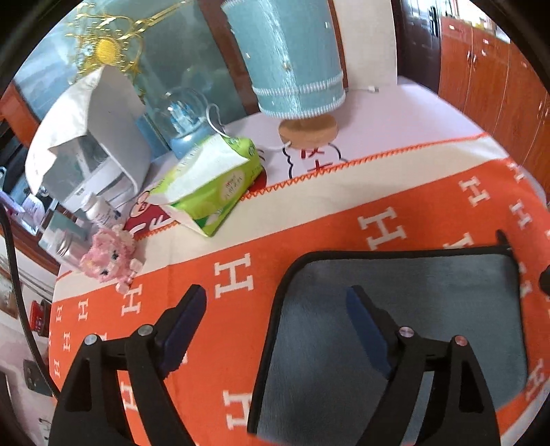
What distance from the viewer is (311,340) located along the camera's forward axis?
165mm

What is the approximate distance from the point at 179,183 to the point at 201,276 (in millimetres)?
118

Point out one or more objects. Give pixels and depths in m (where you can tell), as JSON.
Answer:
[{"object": "pink toy", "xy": [110, 254], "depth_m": 0.232}, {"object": "orange blanket", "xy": [309, 240], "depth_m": 0.229}, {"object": "snow globe", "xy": [182, 117], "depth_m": 0.298}, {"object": "white paper bag", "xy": [86, 137]}, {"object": "blue lamp", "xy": [292, 62], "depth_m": 0.190}, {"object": "grey towel", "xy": [430, 309], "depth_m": 0.146}]

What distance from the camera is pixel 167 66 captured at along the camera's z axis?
0.320m

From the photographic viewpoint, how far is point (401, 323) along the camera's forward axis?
15.0 centimetres

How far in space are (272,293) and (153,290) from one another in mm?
169

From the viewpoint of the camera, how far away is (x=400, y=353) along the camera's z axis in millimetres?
61

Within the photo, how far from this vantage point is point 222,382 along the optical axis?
0.169 meters

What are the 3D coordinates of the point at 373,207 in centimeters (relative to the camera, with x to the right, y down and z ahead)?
(11.8, -2.9, 22.8)

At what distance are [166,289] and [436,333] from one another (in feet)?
1.011

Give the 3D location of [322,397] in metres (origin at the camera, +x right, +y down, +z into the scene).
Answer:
(0.042, 0.142, 0.138)

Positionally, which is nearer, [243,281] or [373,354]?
[373,354]

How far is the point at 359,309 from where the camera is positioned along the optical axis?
0.093m

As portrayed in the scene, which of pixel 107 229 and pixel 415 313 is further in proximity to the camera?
pixel 107 229

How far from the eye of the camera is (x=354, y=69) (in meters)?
0.362

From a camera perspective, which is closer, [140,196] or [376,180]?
[376,180]

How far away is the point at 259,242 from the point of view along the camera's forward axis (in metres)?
0.246

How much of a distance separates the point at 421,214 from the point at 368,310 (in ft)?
0.611
